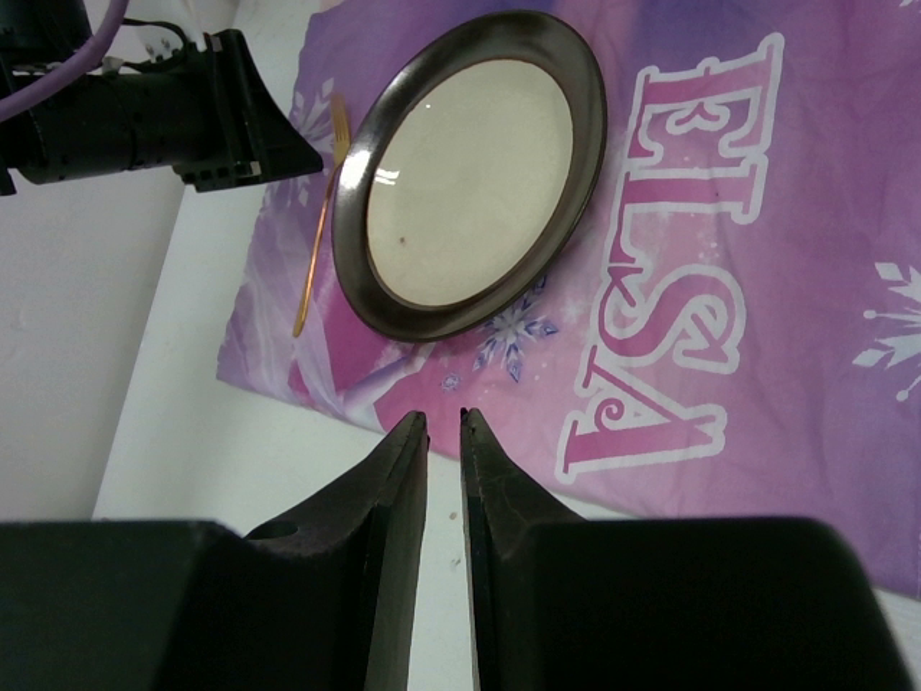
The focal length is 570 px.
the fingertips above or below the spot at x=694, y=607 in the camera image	above
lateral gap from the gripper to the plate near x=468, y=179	1.0 cm right
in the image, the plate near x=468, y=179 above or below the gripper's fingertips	above
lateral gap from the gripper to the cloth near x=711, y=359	12.0 cm right
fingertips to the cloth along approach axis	8.3 cm
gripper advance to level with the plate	25.2 cm
